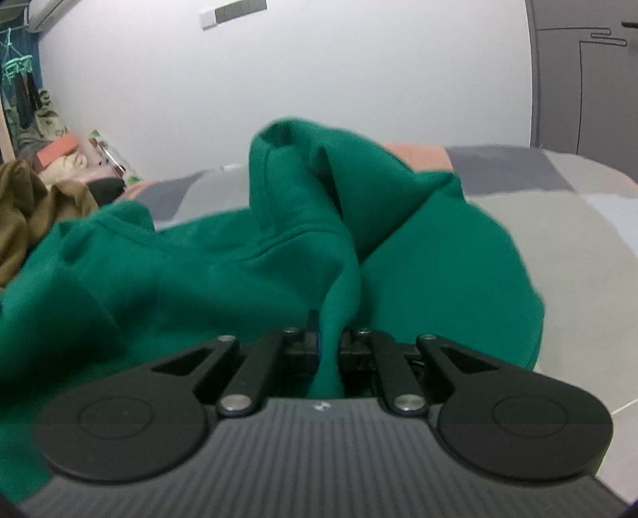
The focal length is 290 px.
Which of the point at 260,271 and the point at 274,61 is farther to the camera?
the point at 274,61

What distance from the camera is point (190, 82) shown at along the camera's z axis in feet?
4.25

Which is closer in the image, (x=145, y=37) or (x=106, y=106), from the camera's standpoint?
(x=145, y=37)

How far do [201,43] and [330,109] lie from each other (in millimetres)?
784

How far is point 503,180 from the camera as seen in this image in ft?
1.06

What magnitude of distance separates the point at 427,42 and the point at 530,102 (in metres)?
0.64

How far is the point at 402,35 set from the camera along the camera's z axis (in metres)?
1.09

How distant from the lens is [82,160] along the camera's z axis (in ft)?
4.71

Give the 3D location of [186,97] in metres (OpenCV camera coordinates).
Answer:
(-0.747, -0.816, 1.344)

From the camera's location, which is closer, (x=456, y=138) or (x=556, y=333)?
(x=556, y=333)

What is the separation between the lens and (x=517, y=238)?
236 millimetres

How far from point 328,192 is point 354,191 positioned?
1.5 centimetres

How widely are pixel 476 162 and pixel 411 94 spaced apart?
3.604 ft

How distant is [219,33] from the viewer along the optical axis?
3.737 ft

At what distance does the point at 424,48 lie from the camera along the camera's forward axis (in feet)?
3.64

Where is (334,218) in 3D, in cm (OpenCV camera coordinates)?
(0.6, -1.5, 16.1)

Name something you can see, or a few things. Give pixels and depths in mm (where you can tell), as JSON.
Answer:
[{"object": "bedcover", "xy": [558, 239], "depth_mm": 221}, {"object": "green sweatshirt", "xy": [180, 271]}]

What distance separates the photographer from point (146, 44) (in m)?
1.15
